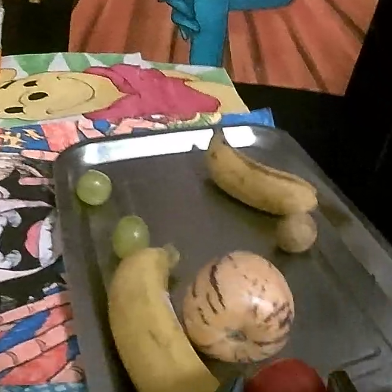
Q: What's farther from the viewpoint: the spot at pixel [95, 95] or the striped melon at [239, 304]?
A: the spot at pixel [95, 95]
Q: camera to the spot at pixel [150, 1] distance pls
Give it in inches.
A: 30.9 in
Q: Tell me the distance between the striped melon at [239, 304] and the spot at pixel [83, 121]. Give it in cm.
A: 27.7 cm
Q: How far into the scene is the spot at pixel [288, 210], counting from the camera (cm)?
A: 30.7 cm
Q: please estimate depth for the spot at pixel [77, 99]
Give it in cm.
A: 48.8 cm
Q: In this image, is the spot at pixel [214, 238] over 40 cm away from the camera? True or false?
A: false
